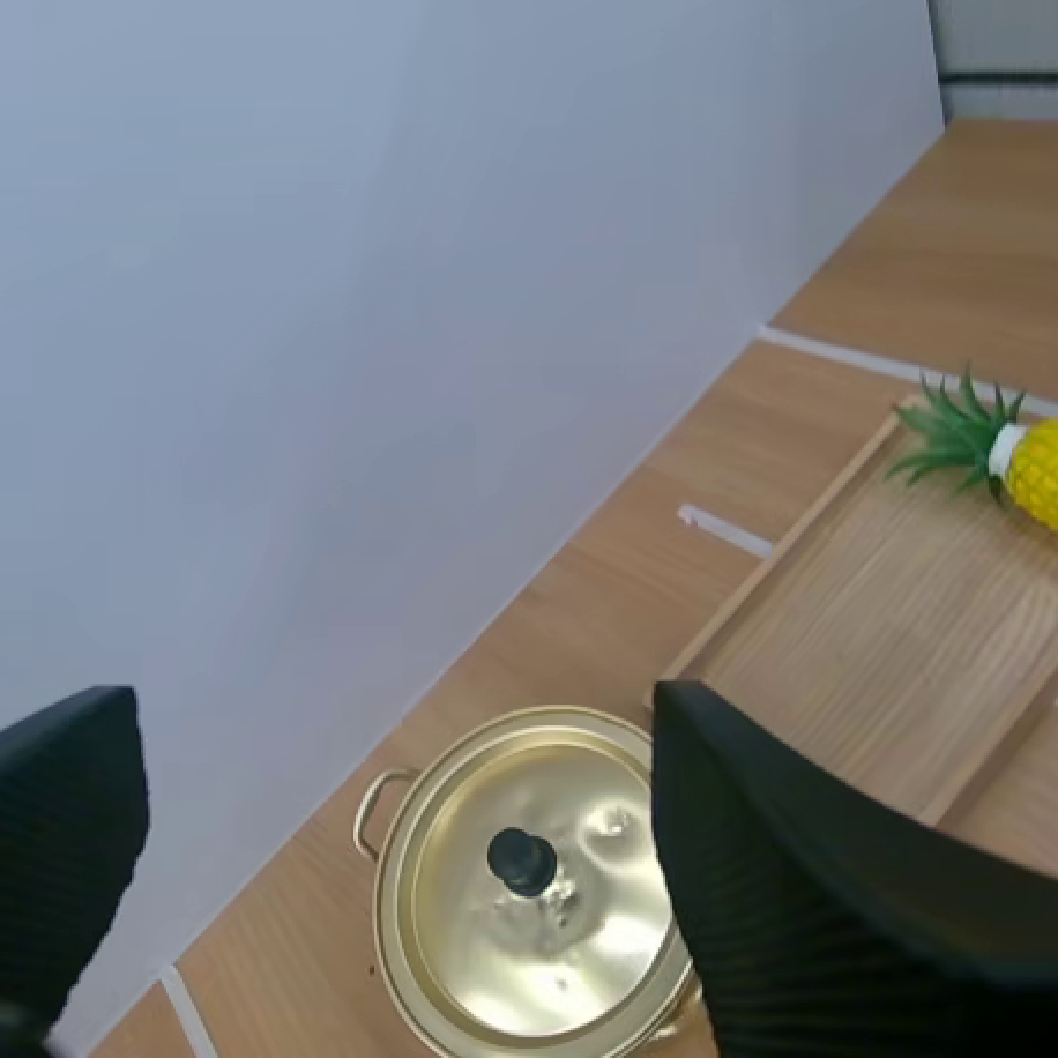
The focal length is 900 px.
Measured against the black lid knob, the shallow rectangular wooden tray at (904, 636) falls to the right in the image.
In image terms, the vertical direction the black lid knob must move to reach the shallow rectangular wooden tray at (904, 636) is up.
